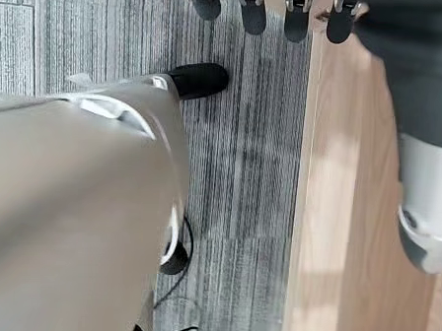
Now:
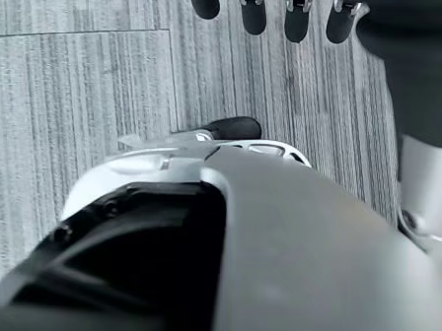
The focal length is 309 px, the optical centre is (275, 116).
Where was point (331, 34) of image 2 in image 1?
on the gripper
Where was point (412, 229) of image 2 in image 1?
on the gripper
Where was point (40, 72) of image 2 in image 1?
out of view
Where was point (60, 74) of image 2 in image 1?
out of view
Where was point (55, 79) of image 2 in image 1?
out of view
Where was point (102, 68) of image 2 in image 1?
out of view
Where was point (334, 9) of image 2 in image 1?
on the gripper
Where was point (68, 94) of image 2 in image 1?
out of view
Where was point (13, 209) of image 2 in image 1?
out of view
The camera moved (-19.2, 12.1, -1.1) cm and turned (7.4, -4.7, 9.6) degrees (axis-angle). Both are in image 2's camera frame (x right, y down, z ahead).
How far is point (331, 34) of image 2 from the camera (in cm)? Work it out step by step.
In image 1: it moves with the camera, so can't triangulate
Depth ≈ 17.0 cm
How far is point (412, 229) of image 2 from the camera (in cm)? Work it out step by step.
In image 1: it moves with the camera, so can't triangulate
Depth ≈ 8.6 cm
